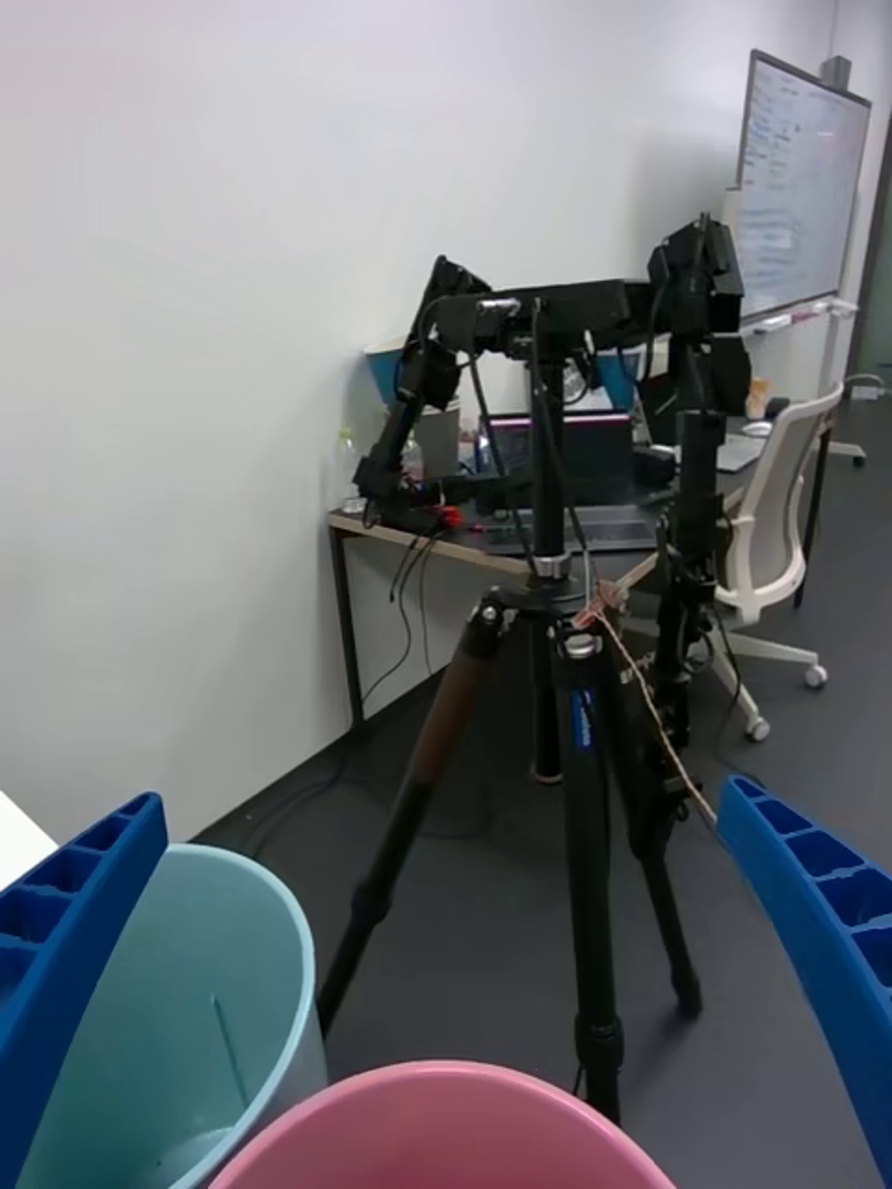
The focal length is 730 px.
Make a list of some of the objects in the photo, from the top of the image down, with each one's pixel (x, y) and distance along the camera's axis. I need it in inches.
whiteboard: [803, 138], 116.9 in
light blue bucket: [383, 359], 68.0 in
clear plastic bottle: [467, 430], 82.2 in
laptop: [597, 446], 66.5 in
clear plastic bottle: [348, 456], 72.2 in
white office chair: [764, 563], 80.3 in
black tripod: [591, 725], 27.9 in
light blue bucket: [199, 1028], 15.4 in
pink bucket: [413, 1124], 9.7 in

